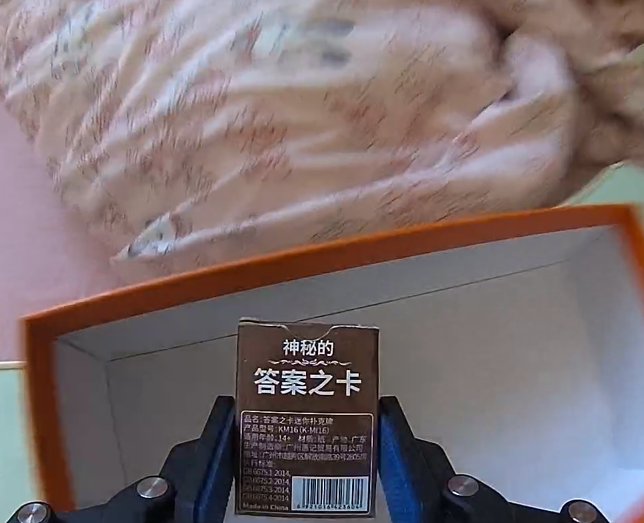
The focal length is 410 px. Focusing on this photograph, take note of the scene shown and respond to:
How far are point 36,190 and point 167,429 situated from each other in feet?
1.431

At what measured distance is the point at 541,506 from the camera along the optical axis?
0.151 metres

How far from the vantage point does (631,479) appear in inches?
6.20

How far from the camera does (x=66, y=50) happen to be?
27.1 cm

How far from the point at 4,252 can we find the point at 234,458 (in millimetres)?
468

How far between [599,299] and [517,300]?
0.048 meters

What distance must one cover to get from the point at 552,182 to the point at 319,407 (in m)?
0.225

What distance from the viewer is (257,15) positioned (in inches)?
9.69

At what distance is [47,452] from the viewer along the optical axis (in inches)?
3.53

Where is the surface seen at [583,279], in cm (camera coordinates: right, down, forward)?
(14.3, 0.6, 19.1)

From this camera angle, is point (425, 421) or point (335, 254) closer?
point (335, 254)

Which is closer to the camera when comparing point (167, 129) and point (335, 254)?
point (335, 254)

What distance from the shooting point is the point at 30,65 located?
281mm

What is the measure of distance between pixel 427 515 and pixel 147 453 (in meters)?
0.118

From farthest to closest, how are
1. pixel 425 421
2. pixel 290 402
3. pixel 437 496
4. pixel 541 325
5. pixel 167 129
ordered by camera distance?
pixel 167 129 > pixel 541 325 > pixel 425 421 > pixel 290 402 > pixel 437 496

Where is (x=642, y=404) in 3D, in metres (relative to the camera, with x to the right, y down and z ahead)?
(0.166, 0.066, 0.152)

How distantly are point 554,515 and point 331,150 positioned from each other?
9.04 inches

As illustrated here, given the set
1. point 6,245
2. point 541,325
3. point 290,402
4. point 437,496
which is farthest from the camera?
point 6,245

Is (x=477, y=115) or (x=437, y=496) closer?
(x=437, y=496)

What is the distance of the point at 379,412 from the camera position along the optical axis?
0.107 m

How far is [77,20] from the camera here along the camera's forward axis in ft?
0.884

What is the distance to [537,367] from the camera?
0.179m

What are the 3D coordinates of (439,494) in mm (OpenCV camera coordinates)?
(25, 47, 72)
